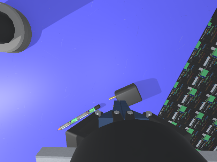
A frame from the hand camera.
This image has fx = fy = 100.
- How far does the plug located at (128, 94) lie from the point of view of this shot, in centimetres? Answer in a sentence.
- Measured from the camera, the plug located at (128, 94) is 19 cm away.
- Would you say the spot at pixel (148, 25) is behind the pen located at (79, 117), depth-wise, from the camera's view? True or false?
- False.
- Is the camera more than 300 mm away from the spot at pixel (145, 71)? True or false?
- False.
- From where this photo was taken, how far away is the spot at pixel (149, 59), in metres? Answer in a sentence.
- The spot at pixel (149, 59) sits 0.20 m from the camera.
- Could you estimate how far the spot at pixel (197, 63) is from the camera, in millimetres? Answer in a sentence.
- The camera is separated from the spot at pixel (197, 63) by 1022 mm.
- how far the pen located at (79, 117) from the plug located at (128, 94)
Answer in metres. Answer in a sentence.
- A string stretched from the pen located at (79, 117) to the plug located at (128, 94) would measure 0.12 m.
